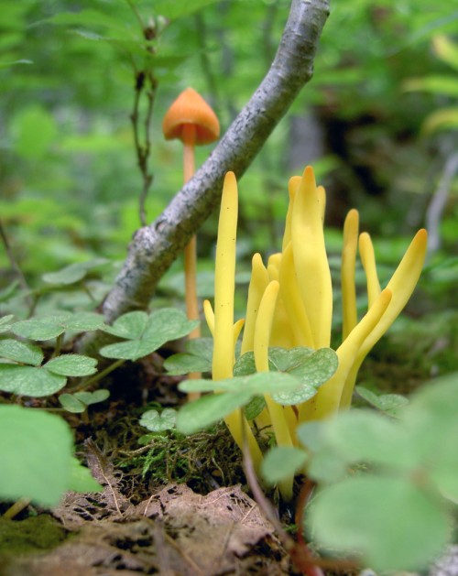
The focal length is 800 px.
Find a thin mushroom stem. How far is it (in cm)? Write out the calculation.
Location: (190, 250)
Endpoints: (188, 124), (193, 398)
Size in the image = sqrt((193 - 188)**2 + (398 - 124)**2) = 274 px
Actual size ~ 7.7 cm
Distance = focal length * actual size / size in the image = 800 * 7.7 / 274 = 22.5 cm
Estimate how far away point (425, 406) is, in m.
0.135
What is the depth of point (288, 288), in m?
0.193
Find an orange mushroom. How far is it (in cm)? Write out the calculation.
Location: (191, 134)
Endpoints: (190, 88), (191, 337)
Size in the image = sqrt((191 - 190)**2 + (337 - 88)**2) = 249 px
Actual size ~ 7.0 cm
Distance = focal length * actual size / size in the image = 800 * 7.0 / 249 = 22.5 cm
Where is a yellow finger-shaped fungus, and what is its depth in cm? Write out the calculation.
Location: (263, 366)
Endpoints: (268, 284), (287, 498)
Size in the image = sqrt((287 - 268)**2 + (498 - 284)**2) = 215 px
Actual size ~ 4.7 cm
Distance = focal length * actual size / size in the image = 800 * 4.7 / 215 = 17.5 cm
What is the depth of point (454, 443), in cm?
13.1
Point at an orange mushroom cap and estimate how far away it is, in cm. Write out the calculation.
Location: (190, 115)
Endpoints: (169, 108), (219, 130)
Size in the image = sqrt((219 - 169)**2 + (130 - 108)**2) = 55 px
Actual size ~ 1.5 cm
Distance = focal length * actual size / size in the image = 800 * 1.5 / 55 = 21.8 cm
